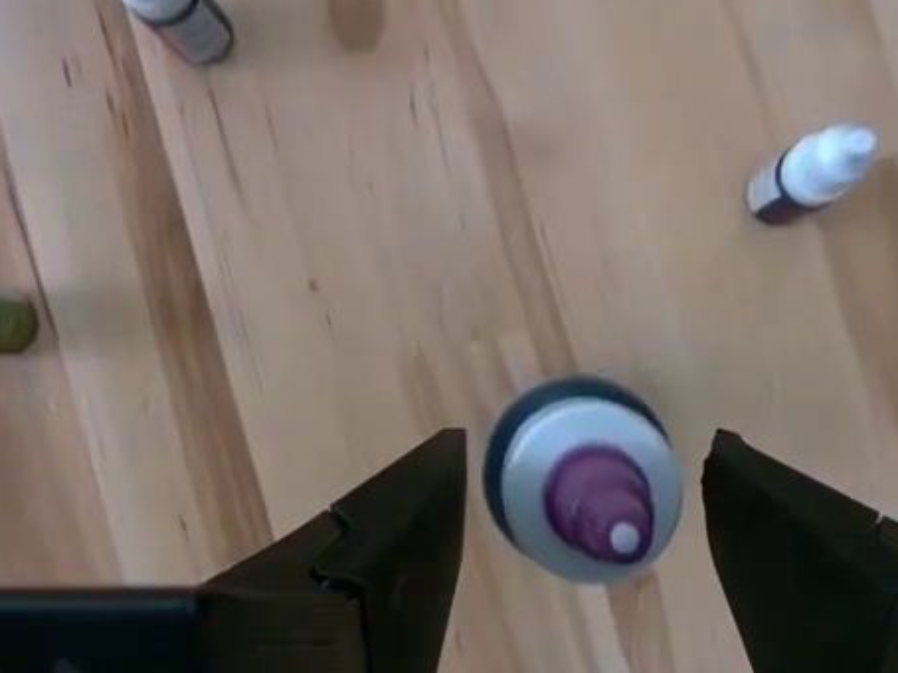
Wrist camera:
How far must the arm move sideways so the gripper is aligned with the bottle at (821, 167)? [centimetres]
6.2 cm to the right
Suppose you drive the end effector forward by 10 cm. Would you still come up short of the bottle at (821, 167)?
No
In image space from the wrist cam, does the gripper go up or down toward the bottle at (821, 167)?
Up
